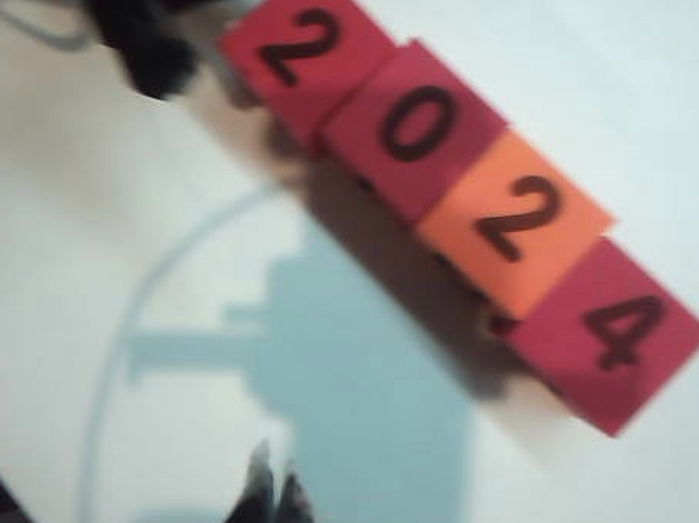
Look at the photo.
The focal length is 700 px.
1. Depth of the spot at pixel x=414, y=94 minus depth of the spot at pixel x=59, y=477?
-5.0 cm.
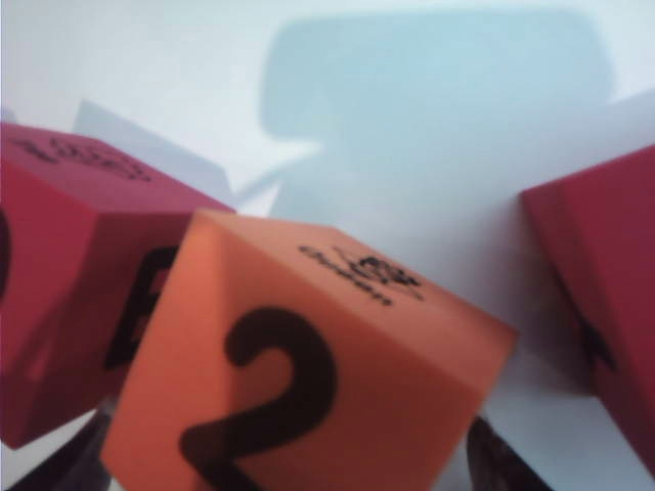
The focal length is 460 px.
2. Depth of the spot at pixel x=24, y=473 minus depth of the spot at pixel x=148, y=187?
4.5 cm.
